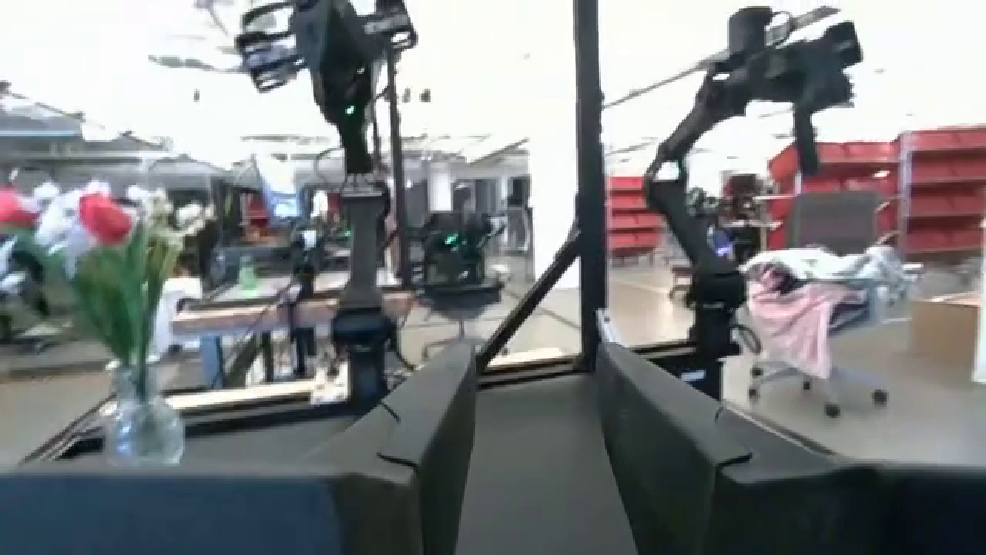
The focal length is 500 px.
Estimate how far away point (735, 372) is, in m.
3.205
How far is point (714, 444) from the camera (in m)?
0.063
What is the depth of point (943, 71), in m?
3.922
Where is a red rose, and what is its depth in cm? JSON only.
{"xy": [108, 222], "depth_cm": 46.2}
